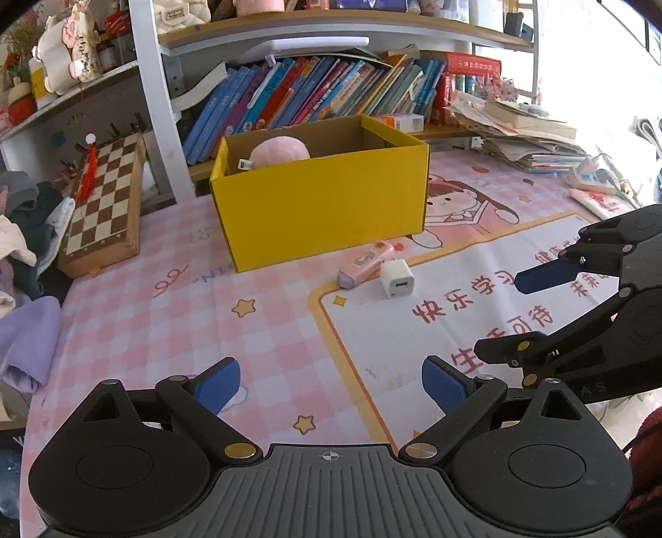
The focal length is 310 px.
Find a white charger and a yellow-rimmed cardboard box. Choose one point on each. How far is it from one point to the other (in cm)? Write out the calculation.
White charger: pixel (396, 277), depth ≈ 29.0 cm
Yellow-rimmed cardboard box: pixel (362, 183), depth ≈ 31.9 cm
Offset in the image plane ≈ 10.5 cm
Depth offset = 31.9 - 29.0 = 2.9 cm
Straight-line distance = sqrt(offset in the image plane^2 + depth offset^2) = sqrt(10.5^2 + 2.9^2) = 10.9 cm
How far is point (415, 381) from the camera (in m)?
0.23
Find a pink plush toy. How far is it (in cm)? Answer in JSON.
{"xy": [279, 150], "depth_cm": 33.2}
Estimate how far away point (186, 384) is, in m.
0.10
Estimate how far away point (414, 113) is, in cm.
65.4
